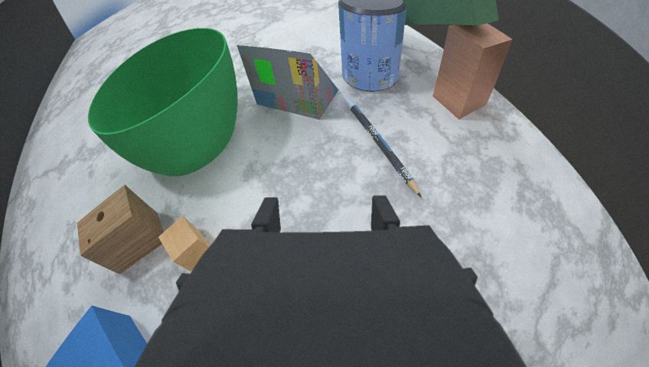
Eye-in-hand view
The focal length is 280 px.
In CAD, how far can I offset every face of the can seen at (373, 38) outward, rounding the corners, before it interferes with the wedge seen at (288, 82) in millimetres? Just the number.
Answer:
14
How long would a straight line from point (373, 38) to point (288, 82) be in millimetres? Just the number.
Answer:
101
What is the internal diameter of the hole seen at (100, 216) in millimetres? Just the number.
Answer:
11
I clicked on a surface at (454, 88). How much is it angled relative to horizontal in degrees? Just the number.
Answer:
90
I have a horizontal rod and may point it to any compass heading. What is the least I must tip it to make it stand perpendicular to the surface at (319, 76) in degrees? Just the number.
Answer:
0
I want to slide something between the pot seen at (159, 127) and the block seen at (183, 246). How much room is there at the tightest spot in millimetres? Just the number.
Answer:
55
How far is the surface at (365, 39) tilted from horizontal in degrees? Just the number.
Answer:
90
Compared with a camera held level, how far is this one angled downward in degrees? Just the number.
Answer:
58
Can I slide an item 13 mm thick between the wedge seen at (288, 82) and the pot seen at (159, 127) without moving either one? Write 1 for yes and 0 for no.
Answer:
0
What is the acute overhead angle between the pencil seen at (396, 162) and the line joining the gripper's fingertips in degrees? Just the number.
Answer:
66
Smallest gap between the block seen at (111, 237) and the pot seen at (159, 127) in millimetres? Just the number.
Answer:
26
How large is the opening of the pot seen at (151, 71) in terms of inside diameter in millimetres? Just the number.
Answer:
163
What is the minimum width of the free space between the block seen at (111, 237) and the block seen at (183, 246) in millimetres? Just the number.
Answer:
15
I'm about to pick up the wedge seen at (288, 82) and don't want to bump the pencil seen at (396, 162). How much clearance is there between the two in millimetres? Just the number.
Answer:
18
